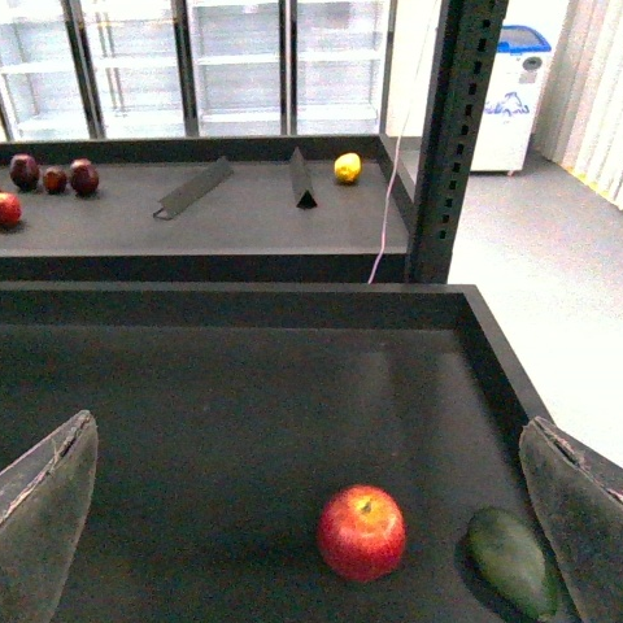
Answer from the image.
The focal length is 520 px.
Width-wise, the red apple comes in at 8.2cm.
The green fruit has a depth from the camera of 45.0cm.
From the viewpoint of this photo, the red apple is 46.0cm away.
